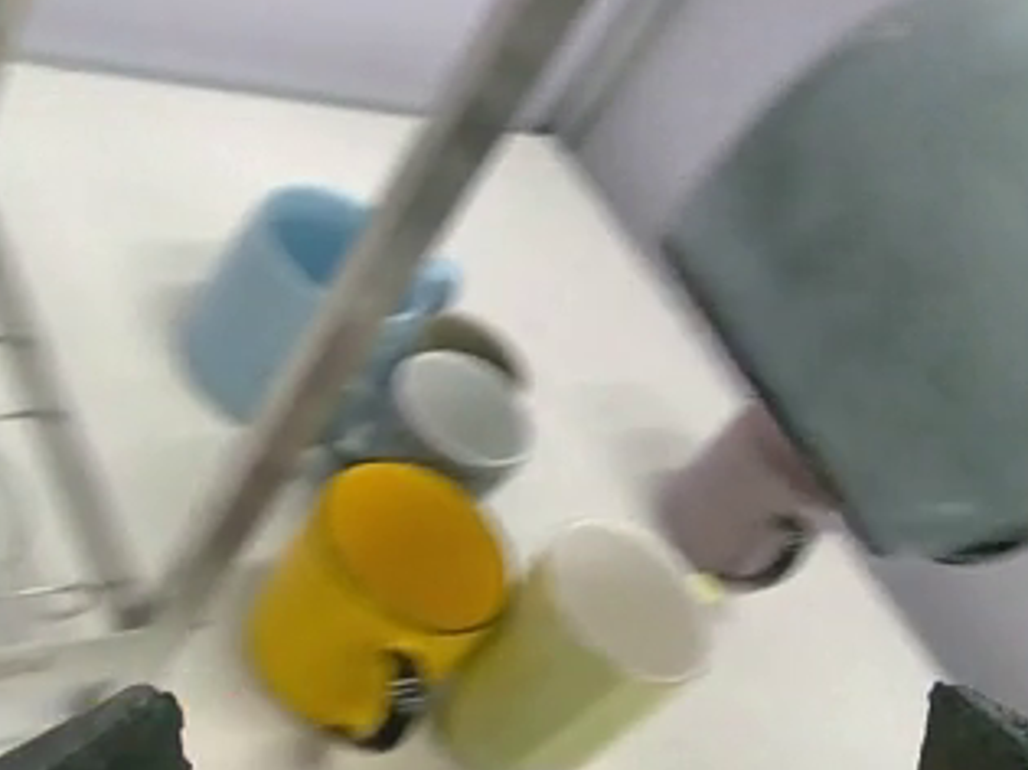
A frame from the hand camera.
Which way should the grey-blue cup at pixel [246, 321] slide to reach the nearer side edge of the photo, right or left? Answer: left
In which direction, leftward or rightward from the camera, would a sideways sweep of the pale green cup at pixel [602, 637] bring it into contact with the grey-blue cup at pixel [246, 321]? Answer: leftward
